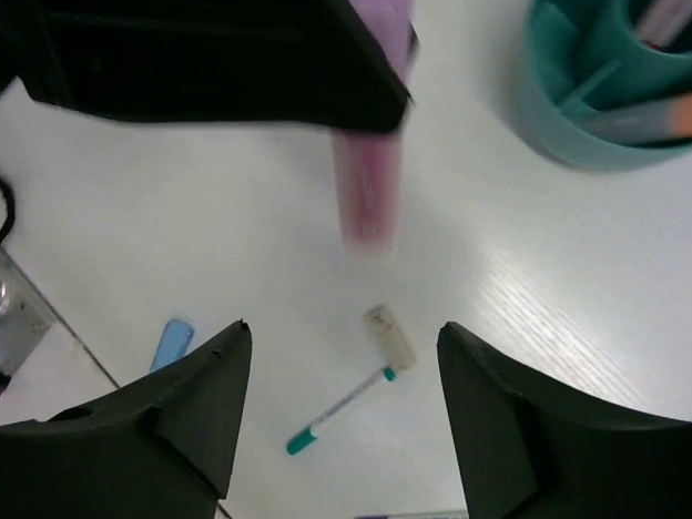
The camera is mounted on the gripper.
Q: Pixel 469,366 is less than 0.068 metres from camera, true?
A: no
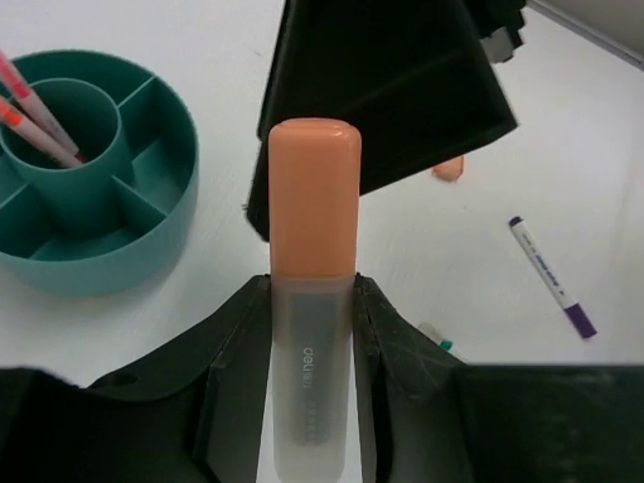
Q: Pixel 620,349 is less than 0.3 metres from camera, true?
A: no
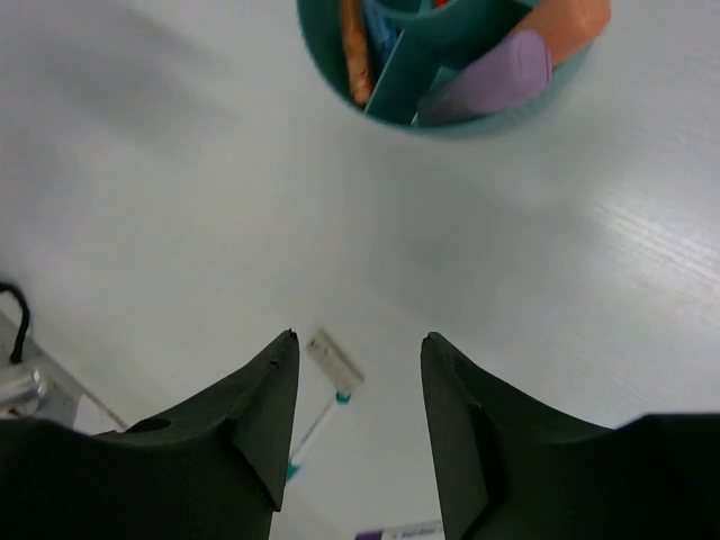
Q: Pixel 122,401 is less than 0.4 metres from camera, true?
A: no
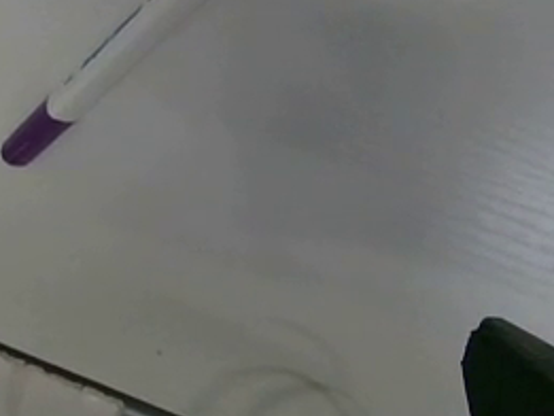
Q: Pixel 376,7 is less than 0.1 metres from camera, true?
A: no
